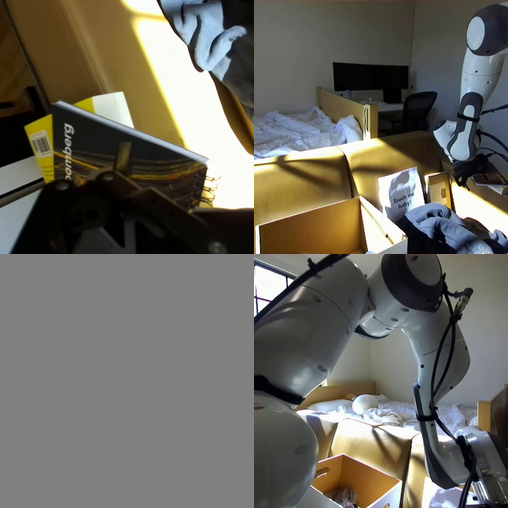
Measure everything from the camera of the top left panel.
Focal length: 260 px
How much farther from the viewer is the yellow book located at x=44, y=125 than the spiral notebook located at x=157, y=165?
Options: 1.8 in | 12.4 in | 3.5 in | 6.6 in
3.5 in
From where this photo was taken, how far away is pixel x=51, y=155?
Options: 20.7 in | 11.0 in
11.0 in
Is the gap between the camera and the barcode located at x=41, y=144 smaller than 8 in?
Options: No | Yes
No
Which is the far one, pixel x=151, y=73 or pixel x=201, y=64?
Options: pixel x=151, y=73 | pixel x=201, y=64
pixel x=201, y=64
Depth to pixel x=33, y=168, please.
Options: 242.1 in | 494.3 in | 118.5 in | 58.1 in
58.1 in
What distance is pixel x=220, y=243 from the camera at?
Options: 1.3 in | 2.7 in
2.7 in
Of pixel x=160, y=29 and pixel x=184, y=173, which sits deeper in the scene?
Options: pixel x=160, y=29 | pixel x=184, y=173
pixel x=160, y=29
